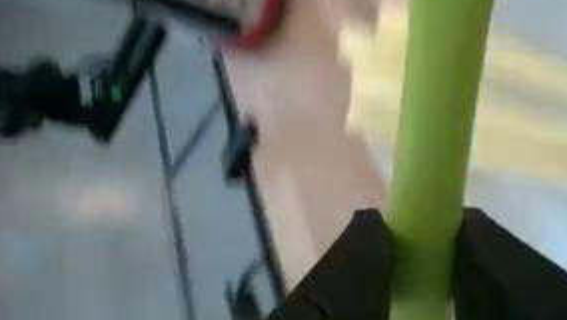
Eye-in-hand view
### Is pixel column 58, row 31 nearer to the point the photo was taken from than pixel column 558, row 167?
A) No
B) Yes
A

### closest to cam between pixel column 512, row 139 and pixel column 302, row 227?
A) pixel column 512, row 139
B) pixel column 302, row 227
A

### Taking pixel column 70, row 125 as the reference, how far behind it is pixel column 180, row 187 in depth?
A) 127.8 centimeters
B) 429.6 centimeters
C) 286.8 centimeters
D) 191.5 centimeters
D

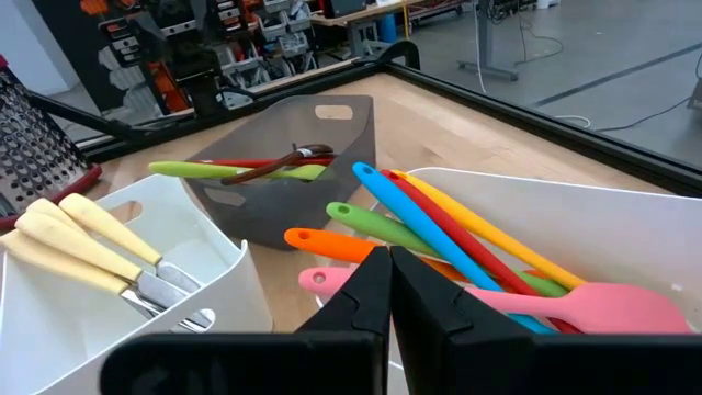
### Is pixel column 200, row 189 nearer to the point the photo was taken from than pixel column 310, row 288?
A) Yes
B) No
B

### closest to cam between pixel column 61, row 20 and pixel column 245, row 112?
A) pixel column 61, row 20
B) pixel column 245, row 112
B

### Taking pixel column 360, row 33 as the reference, how far behind it is pixel column 111, row 105 in depth?
A) 117.9 centimeters
B) 283.8 centimeters
C) 182.9 centimeters
D) 440.4 centimeters
A

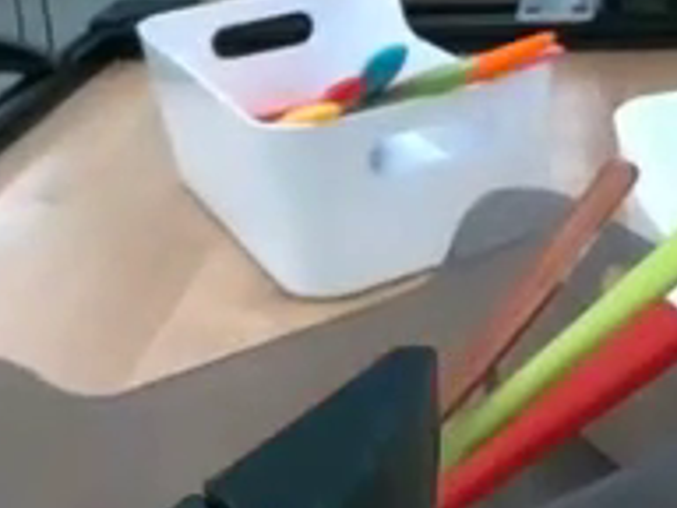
### Is pixel column 280, row 213 nearer to the point the photo was taken from than pixel column 491, row 396?
A) No
B) Yes
A

### closest to cam between pixel column 396, row 234 and pixel column 565, row 153?
A) pixel column 396, row 234
B) pixel column 565, row 153
A

### Taking pixel column 19, row 428 as the reference, how far behind it is pixel column 135, row 206 in depth?
A) 26.4 centimeters
B) 126.0 centimeters
C) 44.5 centimeters
D) 74.8 centimeters
A

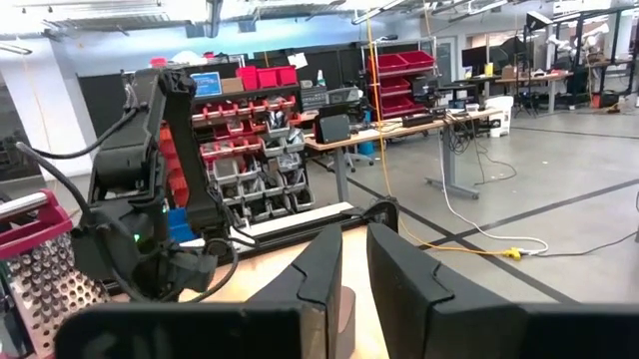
### Is pixel column 373, row 332 nearer to the point the photo was taken from than pixel column 559, row 128?
A) No
B) Yes
B

### closest to cam between pixel column 584, row 223 and pixel column 620, row 282?
A) pixel column 620, row 282
B) pixel column 584, row 223
A

### Taking pixel column 589, row 233 as the reference, how far behind it is pixel column 544, row 155 in depth?
A) 98.5 centimeters
B) 179.0 centimeters
B

